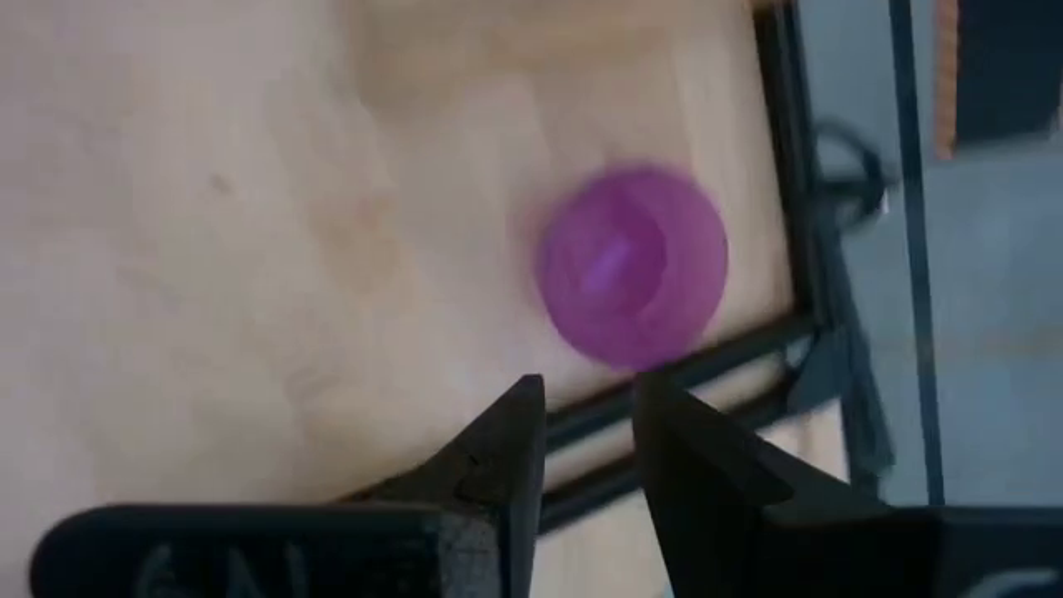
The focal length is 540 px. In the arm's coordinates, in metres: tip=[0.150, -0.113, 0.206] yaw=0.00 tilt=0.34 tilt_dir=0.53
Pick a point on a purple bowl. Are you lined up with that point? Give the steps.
Purple bowl: pixel (633, 284)
Going straight down, the gripper lands at: (445, 266)
Offset right in the image ~ 0.123 m
Offset up in the image ~ -0.016 m
Image right, in the arm's axes = (cos(yaw), sin(yaw)) = (cos(0.00), sin(0.00)) = (1.000, 0.000)
Image up, in the arm's axes = (-sin(yaw), cos(yaw)) = (0.000, 1.000)
Move = offset right * image right + offset up * image up = 0.123 * (1.000, 0.000) + (-0.016) * (0.000, 1.000) = (0.123, -0.016) m
Target = tip + move = (0.150, -0.113) + (0.123, -0.016) = (0.273, -0.129) m
Length of the move = sqrt(0.123**2 + (-0.016)**2) = 0.124 m
Lined up (within 0.02 m)? 0.124 >= 0.02, so no
